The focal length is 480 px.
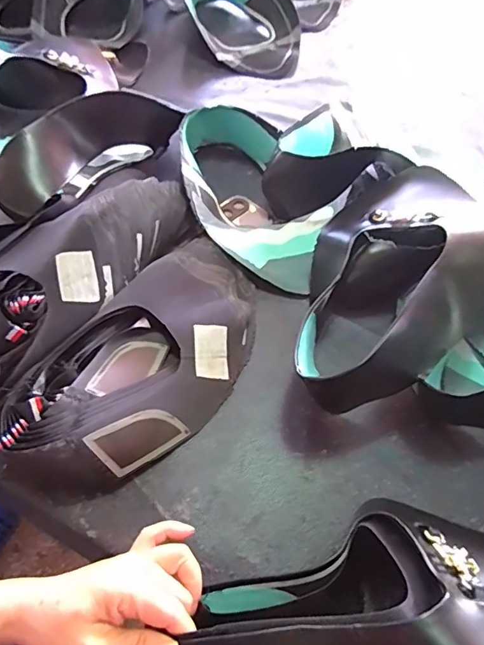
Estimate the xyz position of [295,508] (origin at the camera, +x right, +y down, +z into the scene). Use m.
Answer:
(0.043, 0.151, 0.367)

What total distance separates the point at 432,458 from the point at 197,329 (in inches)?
9.13

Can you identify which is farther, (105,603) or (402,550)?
(402,550)

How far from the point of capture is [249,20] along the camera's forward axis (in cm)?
87.4

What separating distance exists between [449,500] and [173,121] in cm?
47.5

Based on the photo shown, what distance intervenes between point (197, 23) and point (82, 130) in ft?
1.182

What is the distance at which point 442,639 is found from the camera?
23.2 cm

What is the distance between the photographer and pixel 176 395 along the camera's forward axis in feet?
1.306

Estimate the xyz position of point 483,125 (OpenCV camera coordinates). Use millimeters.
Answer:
(332, -263, 717)

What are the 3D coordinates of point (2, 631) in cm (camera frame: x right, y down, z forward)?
(-13.8, 17.8, 24.7)

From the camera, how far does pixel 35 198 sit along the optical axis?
0.508 m

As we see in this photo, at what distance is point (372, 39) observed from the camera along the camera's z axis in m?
0.842

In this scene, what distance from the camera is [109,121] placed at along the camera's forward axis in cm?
53.6

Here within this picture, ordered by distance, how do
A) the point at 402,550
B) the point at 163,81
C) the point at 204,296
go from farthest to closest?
the point at 163,81 > the point at 204,296 > the point at 402,550

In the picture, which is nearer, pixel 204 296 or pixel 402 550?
pixel 402 550

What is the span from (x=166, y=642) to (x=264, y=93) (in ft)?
2.275

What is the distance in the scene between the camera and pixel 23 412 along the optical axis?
0.337 m

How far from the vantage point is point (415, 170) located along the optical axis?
48.9cm

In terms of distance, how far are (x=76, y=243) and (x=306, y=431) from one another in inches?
9.83

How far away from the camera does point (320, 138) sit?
0.561m

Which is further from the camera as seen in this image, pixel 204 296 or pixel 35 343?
pixel 204 296

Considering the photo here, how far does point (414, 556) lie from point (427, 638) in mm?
66

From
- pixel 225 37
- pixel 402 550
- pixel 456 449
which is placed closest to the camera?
pixel 402 550
